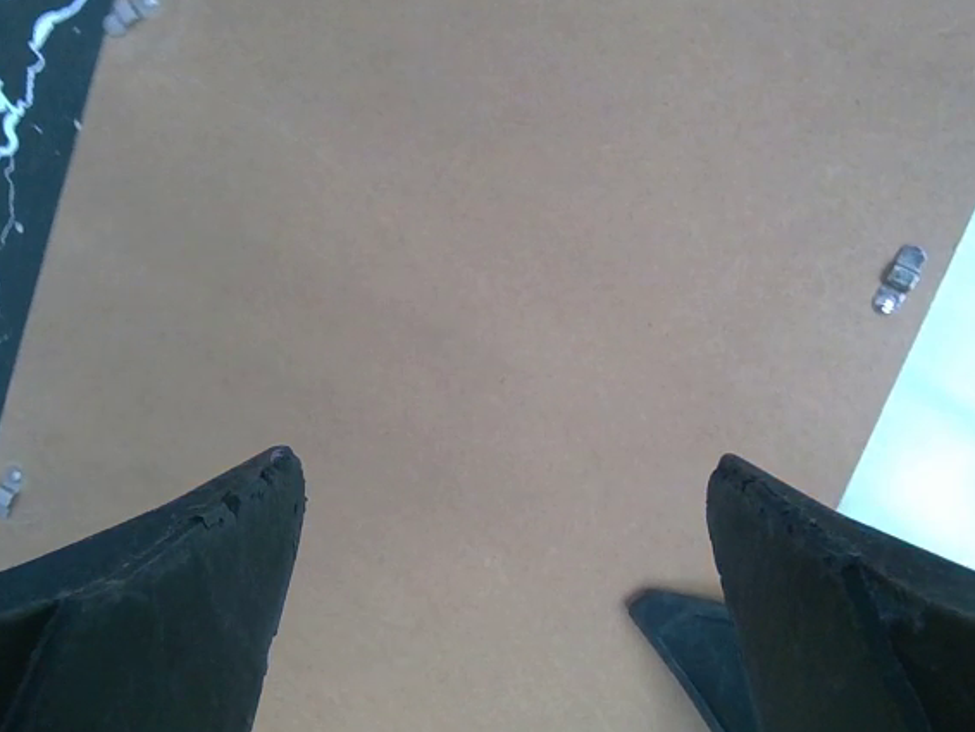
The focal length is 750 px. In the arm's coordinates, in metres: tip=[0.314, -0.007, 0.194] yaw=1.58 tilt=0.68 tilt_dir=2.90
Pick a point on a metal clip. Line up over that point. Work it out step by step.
Metal clip: at (901, 274)
Where the gripper would land: (437, 344)
Gap right in the picture ≈ 0.141 m
Gap up in the picture ≈ 0.030 m
Picture right, in the arm's axes = (cos(yaw), sin(yaw)) = (cos(1.58), sin(1.58)) = (-0.009, 1.000)
Picture up, in the arm's axes = (-sin(yaw), cos(yaw)) = (-1.000, -0.009)
Move = gap right * picture right + gap up * picture up = 0.141 * (-0.009, 1.000) + 0.030 * (-1.000, -0.009) = (-0.031, 0.141) m
Goal = tip + move = (0.314, -0.007) + (-0.031, 0.141) = (0.283, 0.134) m
Length of the move = sqrt((-0.031)^2 + 0.141^2) = 0.144 m
Lined up before the move (within 0.02 m)? 0.144 >= 0.02, so no
